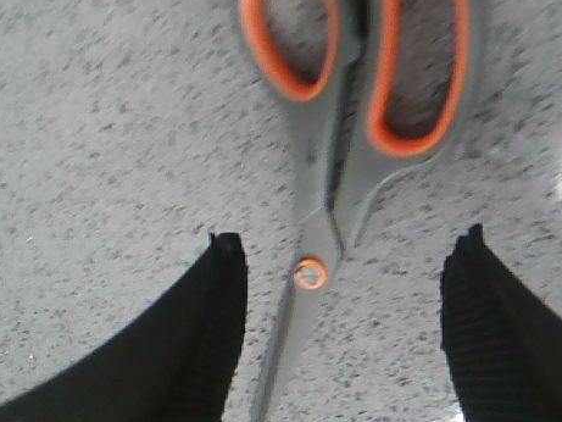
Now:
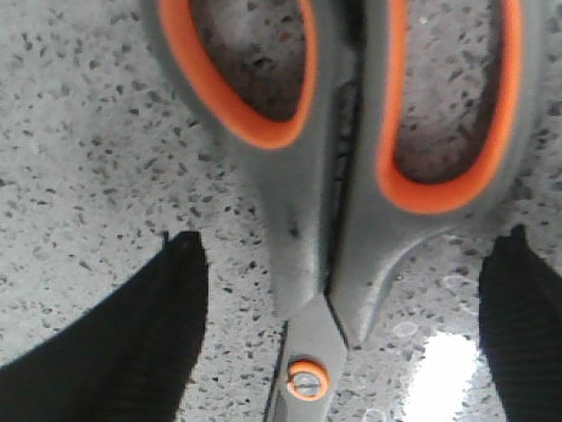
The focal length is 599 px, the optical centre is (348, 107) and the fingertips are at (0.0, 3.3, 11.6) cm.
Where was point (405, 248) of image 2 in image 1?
[384, 178]
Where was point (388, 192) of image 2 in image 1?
[375, 138]
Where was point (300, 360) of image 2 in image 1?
[307, 257]
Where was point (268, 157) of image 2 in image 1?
[298, 107]
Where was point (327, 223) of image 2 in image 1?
[334, 158]
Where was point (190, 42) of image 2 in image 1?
[259, 24]
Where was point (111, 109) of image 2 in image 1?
[202, 66]
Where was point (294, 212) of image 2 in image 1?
[312, 145]
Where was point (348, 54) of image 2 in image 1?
[357, 41]
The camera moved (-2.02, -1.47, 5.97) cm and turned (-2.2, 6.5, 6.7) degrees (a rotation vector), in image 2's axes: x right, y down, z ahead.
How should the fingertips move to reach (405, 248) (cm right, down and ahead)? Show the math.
Match in image 1: (384, 178)
Lens distortion: small
Corrected for the turn = (384, 178) rotated by (2.2, -6.5, -6.7) degrees = (323, 154)
Disparity in y = 154 - 248 = -94 px
Pixels from centre = 154 - 107 = 47 px
Depth = (focal length * move down - pixels from centre * move ahead) / disparity = (599 * (-1.47) - 47 * 5.97) / (-94) = (-880.53 - 280.59) / (-94) = -1161.12 / (-94) = 12.4 cm
Right of the camera = (x - centre x) * depth / focal length = (405 - 348) * 12.4 / 599 = 1.2 cm
Down from the camera = (y - centre y) * depth / focal length = (248 - 107) * 12.4 / 599 = 2.9 cm
Offset = (right, down, depth) - fingertips = (1.2, 2.9, 12.4) - (0.0, 3.3, 11.6) = (1.2, -0.4, 0.8) cm
Between the fingers? maybe
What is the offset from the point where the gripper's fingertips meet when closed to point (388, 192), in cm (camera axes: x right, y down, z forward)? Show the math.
Match in image 1: (375, 138)
Lens distortion: small
Corrected for the turn = (375, 138) rotated by (2.2, -6.5, -6.7) degrees = (309, 116)
Disparity in x = 309 - 388 = -79 px
Pixels from centre = 309 - 348 = -39 px
Depth = (focal length * move right - pixels from centre * move ahead) / disparity = (599 * (-2.02) - (-39) * 5.97) / (-79) = (-1209.98 - (-232.83)) / (-79) = -977.15 / (-79) = 12.4 cm
Right of the camera = (x - centre x) * depth / focal length = (388 - 348) * 12.4 / 599 = 0.8 cm
Down from the camera = (y - centre y) * depth / focal length = (192 - 107) * 12.4 / 599 = 1.8 cm
Offset = (right, down, depth) - fingertips = (0.8, 1.8, 12.4) - (0.0, 3.3, 11.6) = (0.8, -1.5, 0.8) cm
Between the fingers? maybe
